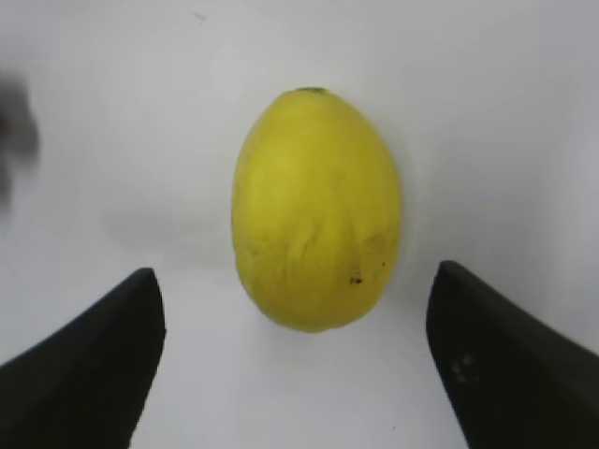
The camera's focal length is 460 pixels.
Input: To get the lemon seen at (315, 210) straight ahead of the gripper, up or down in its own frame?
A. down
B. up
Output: B
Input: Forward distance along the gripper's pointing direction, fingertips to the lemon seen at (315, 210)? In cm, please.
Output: 1.0 centimetres.
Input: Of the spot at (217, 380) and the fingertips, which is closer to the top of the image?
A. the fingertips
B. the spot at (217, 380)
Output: A
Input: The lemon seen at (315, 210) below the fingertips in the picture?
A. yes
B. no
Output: B
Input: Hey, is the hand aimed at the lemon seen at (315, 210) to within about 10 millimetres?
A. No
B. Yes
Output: A
